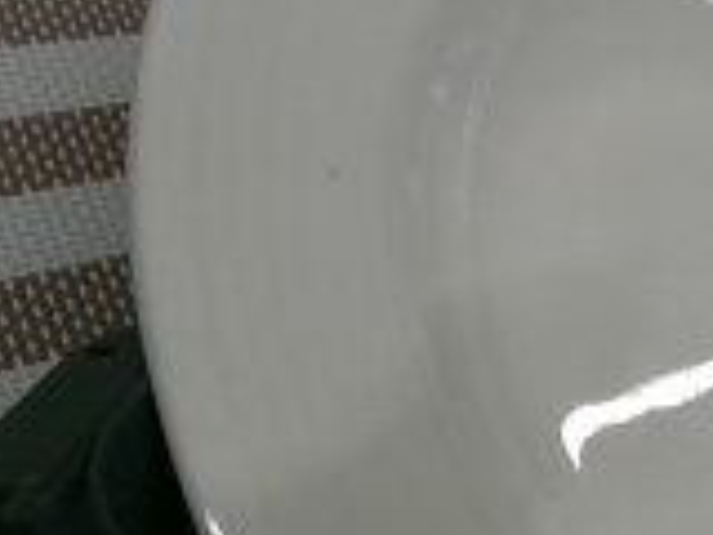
<question>Estimate depth: the surface at <501, 532>. Answer in cm.</question>
<answer>9.6</answer>
<question>Compute the depth of the surface at <483, 381> in camera coordinates. Answer in cm.</question>
<answer>12.0</answer>
<question>Camera-wise, the surface at <630, 198> or the surface at <198, 336>, which is closer?</question>
<answer>surface at <198, 336></answer>
